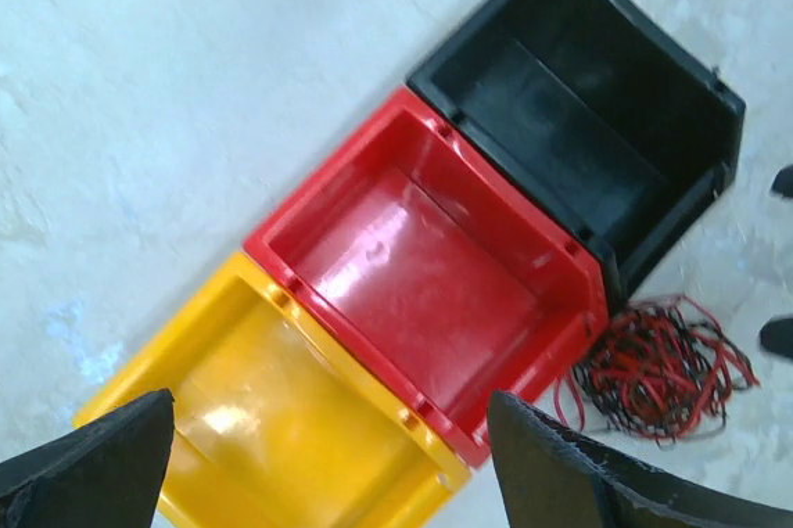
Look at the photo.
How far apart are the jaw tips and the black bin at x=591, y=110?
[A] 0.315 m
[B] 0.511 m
[A] 0.315 m

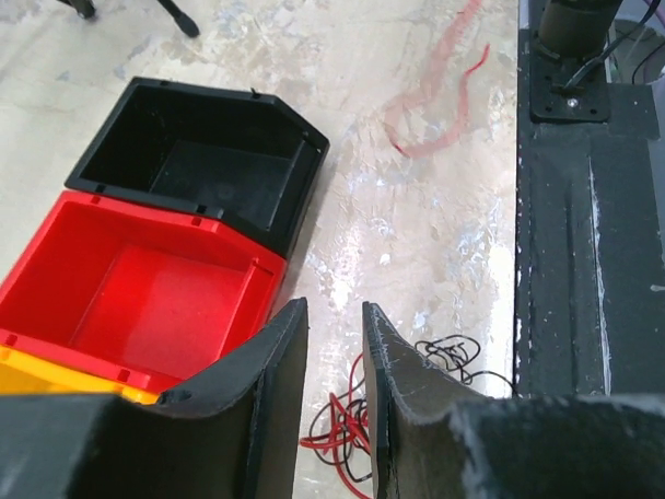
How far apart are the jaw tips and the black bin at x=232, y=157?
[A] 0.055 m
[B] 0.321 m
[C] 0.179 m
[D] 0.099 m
[B] 0.321 m

